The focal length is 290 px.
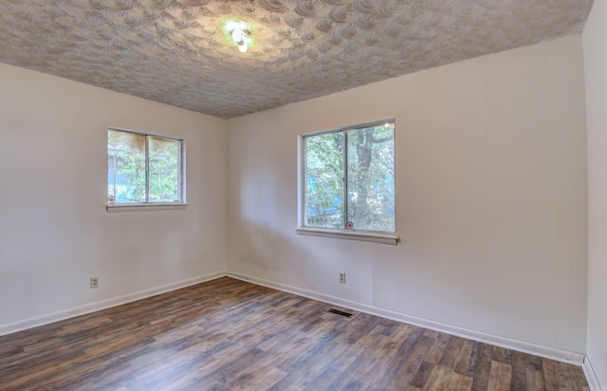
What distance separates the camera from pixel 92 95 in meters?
3.23

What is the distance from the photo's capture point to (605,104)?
1.70 meters

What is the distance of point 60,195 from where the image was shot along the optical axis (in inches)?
119

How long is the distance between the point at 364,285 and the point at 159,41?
9.76 ft

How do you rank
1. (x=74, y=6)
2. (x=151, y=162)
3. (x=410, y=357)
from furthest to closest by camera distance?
(x=151, y=162), (x=410, y=357), (x=74, y=6)

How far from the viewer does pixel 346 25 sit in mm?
2068

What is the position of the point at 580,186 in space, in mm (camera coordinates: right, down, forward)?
(2031, -66, 2148)

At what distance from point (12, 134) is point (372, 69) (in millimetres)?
3445

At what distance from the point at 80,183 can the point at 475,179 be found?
13.0 feet

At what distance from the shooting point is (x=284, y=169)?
398cm

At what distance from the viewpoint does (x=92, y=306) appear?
321 centimetres

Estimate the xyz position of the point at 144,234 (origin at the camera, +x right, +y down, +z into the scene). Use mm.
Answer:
(-2013, 499, 3717)

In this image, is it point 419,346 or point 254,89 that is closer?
point 419,346

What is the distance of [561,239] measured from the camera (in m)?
2.21

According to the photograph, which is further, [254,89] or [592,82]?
[254,89]

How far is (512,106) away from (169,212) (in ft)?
13.0

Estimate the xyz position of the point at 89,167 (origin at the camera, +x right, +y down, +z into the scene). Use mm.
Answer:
(-2348, -307, 3221)

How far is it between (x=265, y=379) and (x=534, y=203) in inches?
96.0

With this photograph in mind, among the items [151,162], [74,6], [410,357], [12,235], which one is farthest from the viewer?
[151,162]

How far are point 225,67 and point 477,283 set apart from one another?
3.01 metres

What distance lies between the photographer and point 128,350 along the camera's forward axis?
2404 millimetres

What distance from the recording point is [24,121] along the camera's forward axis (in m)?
2.81

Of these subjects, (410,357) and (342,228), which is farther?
(342,228)
